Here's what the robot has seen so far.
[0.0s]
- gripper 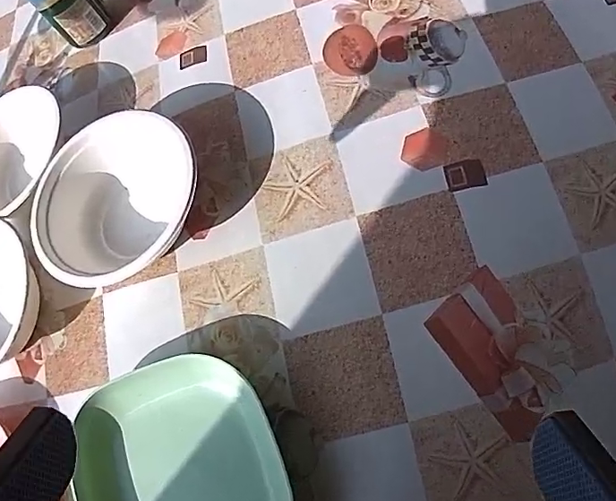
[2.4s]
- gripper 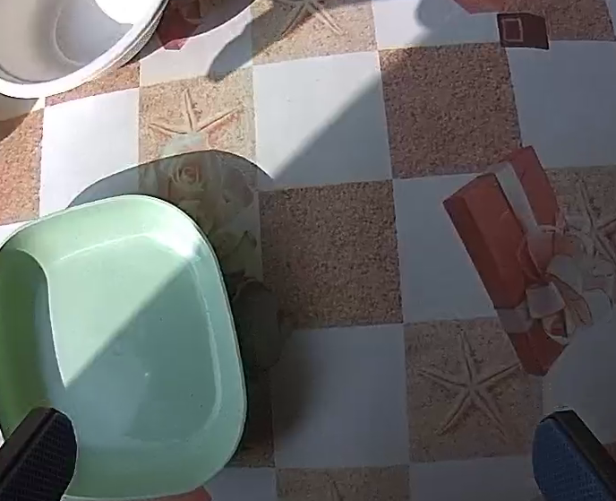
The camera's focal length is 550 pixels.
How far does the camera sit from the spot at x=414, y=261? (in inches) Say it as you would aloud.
Ten inches.

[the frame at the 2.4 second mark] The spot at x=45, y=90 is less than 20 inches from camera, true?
Yep.

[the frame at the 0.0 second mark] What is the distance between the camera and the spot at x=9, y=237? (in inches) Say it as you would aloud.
Fourteen inches.

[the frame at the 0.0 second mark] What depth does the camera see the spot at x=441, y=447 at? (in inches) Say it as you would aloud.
Eleven inches.

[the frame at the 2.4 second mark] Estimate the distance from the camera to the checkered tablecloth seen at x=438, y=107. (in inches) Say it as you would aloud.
Ten inches.

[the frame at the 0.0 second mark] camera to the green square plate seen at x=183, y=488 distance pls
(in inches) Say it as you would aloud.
Twelve inches.

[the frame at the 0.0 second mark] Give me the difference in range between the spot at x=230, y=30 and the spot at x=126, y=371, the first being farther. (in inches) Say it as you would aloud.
Three inches.

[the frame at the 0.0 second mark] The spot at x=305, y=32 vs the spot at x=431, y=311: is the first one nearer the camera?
Nope.

